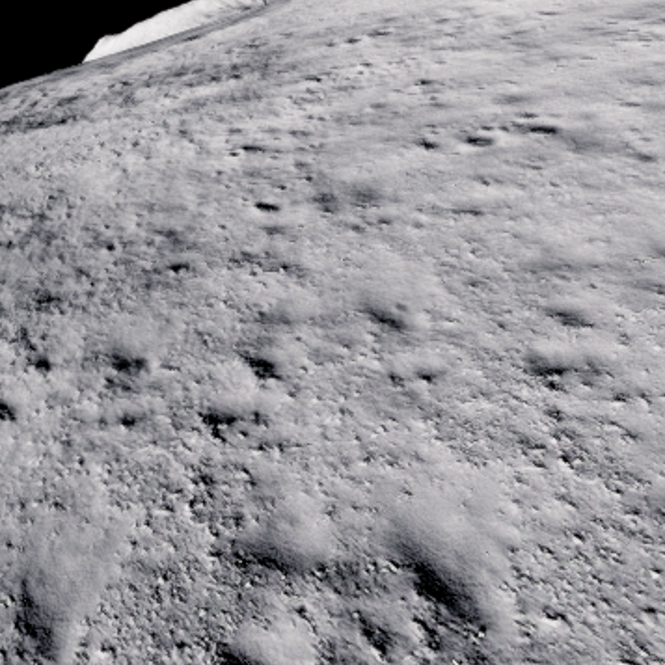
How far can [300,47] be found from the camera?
23.9 metres

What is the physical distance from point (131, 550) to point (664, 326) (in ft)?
22.6

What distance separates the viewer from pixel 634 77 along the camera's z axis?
1320 cm

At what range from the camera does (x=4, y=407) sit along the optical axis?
8924 mm

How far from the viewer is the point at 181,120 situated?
20.0 m

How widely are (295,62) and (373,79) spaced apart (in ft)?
18.7

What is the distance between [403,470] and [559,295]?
3599 mm

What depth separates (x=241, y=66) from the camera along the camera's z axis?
24560 mm

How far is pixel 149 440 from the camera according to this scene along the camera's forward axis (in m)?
7.73

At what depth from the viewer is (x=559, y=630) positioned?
515cm

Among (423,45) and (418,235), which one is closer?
(418,235)

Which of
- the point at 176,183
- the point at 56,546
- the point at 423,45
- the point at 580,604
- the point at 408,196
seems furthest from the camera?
the point at 423,45

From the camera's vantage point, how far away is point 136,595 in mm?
5981

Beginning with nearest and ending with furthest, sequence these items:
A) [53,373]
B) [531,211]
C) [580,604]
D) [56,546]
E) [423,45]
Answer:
[580,604], [56,546], [53,373], [531,211], [423,45]

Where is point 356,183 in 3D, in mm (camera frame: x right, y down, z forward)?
(445, -3092, 12564)

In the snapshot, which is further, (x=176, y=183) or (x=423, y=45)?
(x=423, y=45)

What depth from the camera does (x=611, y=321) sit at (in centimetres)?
793

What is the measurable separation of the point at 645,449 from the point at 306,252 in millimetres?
6335

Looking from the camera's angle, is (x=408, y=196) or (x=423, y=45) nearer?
(x=408, y=196)

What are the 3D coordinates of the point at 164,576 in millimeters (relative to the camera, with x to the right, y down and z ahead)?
(-1792, 2582, 6109)

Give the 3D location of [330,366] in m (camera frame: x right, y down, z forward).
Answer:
(-0.06, 0.47, 8.27)

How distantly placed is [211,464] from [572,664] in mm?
4253

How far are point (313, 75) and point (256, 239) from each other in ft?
34.8
